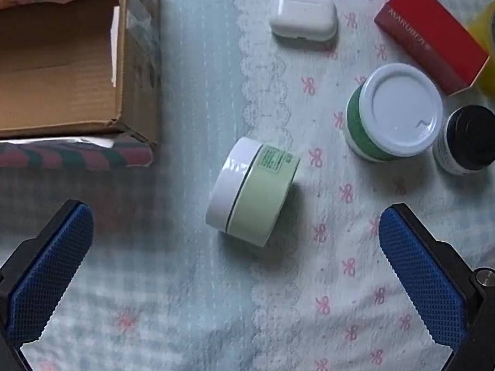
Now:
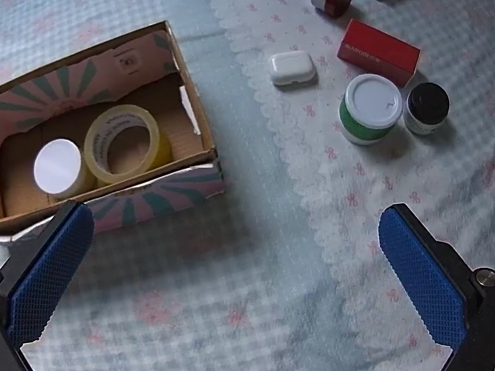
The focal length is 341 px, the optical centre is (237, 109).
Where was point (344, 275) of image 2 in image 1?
[270, 324]
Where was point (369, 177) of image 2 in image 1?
[355, 208]
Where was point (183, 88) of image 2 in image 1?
[117, 11]
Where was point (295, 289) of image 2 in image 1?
[203, 318]
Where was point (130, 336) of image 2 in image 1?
hidden
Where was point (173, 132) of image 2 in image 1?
hidden
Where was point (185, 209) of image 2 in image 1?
[101, 170]
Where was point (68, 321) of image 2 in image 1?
out of view
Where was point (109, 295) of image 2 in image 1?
[2, 241]
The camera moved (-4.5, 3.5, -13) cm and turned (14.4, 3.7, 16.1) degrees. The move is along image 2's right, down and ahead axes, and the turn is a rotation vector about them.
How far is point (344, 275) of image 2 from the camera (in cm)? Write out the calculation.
In image 1: (270, 324)
Lens distortion: too large to triangulate
Depth by eye ≈ 31.4 cm
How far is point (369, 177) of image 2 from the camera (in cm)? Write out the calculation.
In image 1: (355, 208)
Lens distortion: too large to triangulate
Depth by eye ≈ 36.6 cm
